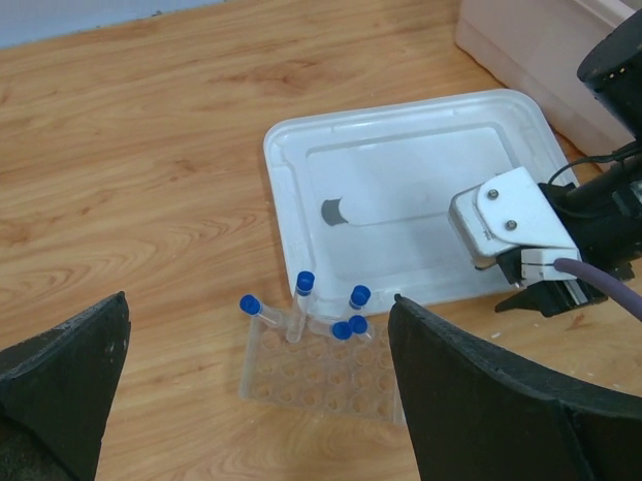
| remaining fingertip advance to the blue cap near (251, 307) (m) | 0.09 |
